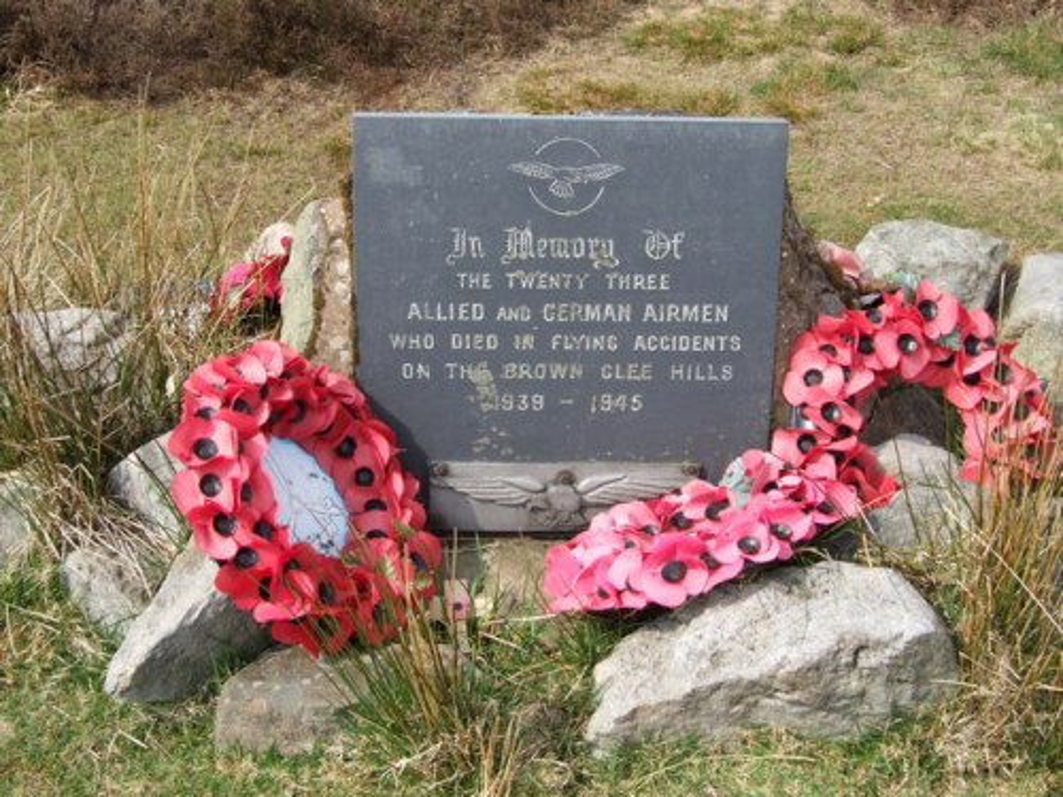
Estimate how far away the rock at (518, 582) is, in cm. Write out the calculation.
Opposite edges: (513, 538), (513, 618)
Real size ≈ 22.3 cm
Size in pixels = 618 − 538 = 80 px
Focal length ≈ 1490 px
Depth = focal length × real size / size in pixels = 1490 × 22.3 / 80 = 415.3 cm
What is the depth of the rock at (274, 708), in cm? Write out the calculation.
Opposite edges: (216, 701), (348, 701)
Real size ≈ 31.8 cm
Size in pixels = 348 − 216 = 132 px
Depth = focal length × real size / size in pixels = 1490 × 31.8 / 132 = 359.0 cm
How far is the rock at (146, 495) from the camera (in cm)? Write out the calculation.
Opposite edges: (162, 434), (176, 544)
Real size ≈ 31.7 cm
Size in pixels = √((176 − 162)² + (544 − 434)²) = 111 px
Depth = focal length × real size / size in pixels = 1490 × 31.7 / 111 = 425.5 cm
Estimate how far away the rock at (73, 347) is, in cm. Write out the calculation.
Opposite edges: (21, 333), (132, 334)
Real size ≈ 33.7 cm
Size in pixels = √((132 − 21)² + (334 − 333)²) = 111 px
Depth = focal length × real size / size in pixels = 1490 × 33.7 / 111 = 452.4 cm
